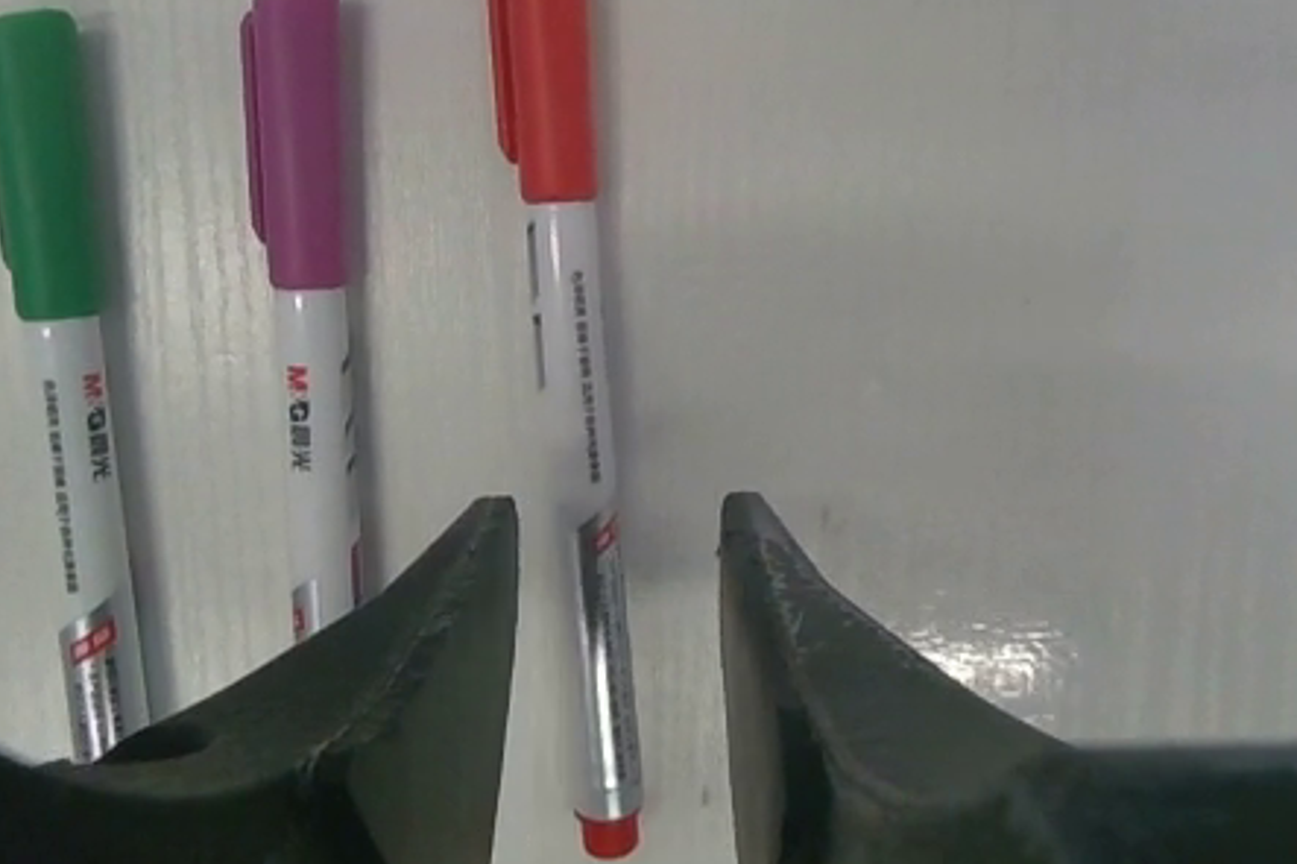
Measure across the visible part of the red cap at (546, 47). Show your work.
Physical span: about 1.4 cm
Edge pixels: (492, 50), (588, 46)
Span in the image = sqrt((588 - 492)^2 + (50 - 46)^2) = 96 px
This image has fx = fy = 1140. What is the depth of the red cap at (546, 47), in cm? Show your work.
Distance = focal length * physical span / span in the image = 1140 * 1.4 / 96 = 16.6 cm
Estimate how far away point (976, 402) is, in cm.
17.5
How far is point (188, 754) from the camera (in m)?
0.067
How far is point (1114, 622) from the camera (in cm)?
18.0
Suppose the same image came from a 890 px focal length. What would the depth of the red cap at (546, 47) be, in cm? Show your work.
Distance = focal length * physical span / span in the image = 890 * 1.4 / 96 = 13.0 cm
